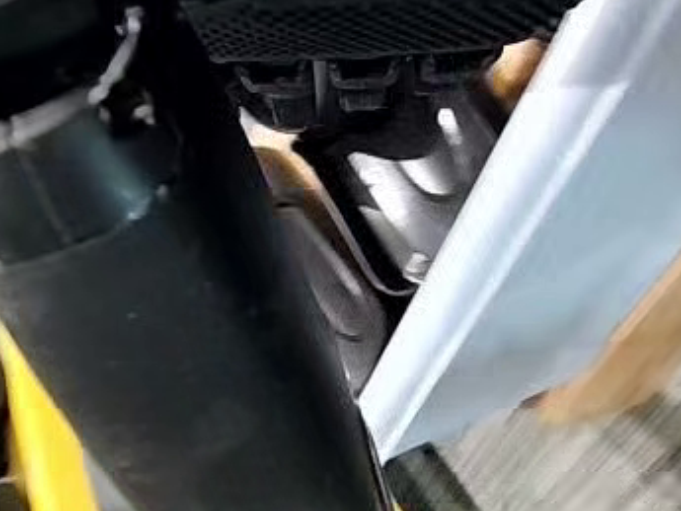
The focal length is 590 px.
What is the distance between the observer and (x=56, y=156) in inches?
2.04

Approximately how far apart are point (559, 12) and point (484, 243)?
0.196m

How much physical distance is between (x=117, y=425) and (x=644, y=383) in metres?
0.593

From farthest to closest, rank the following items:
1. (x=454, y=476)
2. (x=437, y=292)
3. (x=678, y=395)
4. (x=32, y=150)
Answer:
1. (x=454, y=476)
2. (x=678, y=395)
3. (x=437, y=292)
4. (x=32, y=150)

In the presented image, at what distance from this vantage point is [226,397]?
0.072 meters

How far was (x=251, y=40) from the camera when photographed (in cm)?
6.9

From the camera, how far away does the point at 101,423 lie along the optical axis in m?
0.070

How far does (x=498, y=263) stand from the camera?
0.869ft

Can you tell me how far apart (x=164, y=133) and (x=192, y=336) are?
23 millimetres

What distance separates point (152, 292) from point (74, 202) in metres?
0.013

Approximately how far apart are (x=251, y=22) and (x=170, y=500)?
0.061 meters

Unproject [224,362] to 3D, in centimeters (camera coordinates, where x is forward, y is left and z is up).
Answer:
(6.9, 1.4, -1.3)

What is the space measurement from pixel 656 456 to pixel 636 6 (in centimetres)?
61.6

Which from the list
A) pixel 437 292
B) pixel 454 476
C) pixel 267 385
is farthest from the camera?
pixel 454 476

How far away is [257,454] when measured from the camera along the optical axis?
78 mm

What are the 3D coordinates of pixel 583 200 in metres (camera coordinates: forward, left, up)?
(0.280, -0.109, 0.025)

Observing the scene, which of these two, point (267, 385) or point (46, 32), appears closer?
point (46, 32)

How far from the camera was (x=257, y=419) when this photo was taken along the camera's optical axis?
7.6cm

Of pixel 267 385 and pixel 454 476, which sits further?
pixel 454 476

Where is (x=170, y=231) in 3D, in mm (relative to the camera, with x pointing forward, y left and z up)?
(60, 17, 2)

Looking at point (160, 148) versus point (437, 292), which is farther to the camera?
point (437, 292)

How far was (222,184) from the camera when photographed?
0.063 meters

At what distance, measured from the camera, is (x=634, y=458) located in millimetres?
711
